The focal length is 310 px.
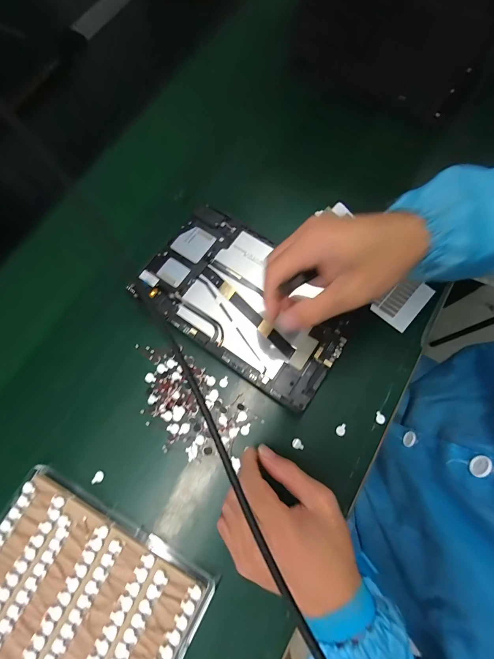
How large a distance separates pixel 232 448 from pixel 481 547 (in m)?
0.215

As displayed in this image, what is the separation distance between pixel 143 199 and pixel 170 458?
2.375 ft

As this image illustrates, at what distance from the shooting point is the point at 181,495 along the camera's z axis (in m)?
0.317

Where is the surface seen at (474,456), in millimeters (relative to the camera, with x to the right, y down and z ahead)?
(209, 117, 285)

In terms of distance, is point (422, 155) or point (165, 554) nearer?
point (165, 554)

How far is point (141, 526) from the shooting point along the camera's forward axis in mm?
308

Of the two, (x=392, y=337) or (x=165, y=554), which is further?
(x=392, y=337)

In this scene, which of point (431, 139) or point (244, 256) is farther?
point (431, 139)

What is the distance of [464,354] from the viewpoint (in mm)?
394

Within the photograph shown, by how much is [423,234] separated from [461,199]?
0.037 metres

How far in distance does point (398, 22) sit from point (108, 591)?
72.4 cm

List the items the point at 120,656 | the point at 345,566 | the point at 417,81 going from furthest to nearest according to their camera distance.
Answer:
the point at 417,81
the point at 120,656
the point at 345,566

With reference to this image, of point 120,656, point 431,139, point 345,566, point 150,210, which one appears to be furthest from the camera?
point 150,210

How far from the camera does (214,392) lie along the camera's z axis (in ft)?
1.126

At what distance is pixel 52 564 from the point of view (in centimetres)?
28.6

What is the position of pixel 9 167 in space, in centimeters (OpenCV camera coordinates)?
(-45.4, -30.9, 59.4)

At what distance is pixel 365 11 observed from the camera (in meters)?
0.435

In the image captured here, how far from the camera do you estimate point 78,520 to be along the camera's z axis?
296 millimetres

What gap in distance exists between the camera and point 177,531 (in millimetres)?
305

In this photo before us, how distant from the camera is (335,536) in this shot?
0.231 meters

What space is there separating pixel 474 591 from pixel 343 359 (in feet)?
0.690

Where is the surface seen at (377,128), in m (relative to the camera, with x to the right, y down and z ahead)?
(0.267, -0.409, 0.634)

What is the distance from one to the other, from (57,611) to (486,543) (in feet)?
1.179
